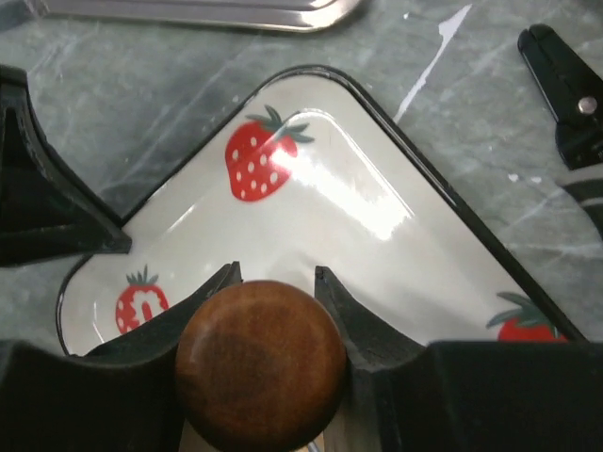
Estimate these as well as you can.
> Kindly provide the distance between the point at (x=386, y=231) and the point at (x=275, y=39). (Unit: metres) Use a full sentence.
A string stretched from the point at (x=386, y=231) to the point at (x=275, y=39) would measure 0.144 meters.
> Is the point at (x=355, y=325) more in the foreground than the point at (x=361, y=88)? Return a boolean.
true
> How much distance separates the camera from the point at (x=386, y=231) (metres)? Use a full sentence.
The distance from the camera to the point at (x=386, y=231) comes out to 0.230 meters.
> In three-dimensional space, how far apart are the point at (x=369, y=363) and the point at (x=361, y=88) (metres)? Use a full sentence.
As the crow flies, the point at (x=369, y=363) to the point at (x=361, y=88) is 0.191 meters.
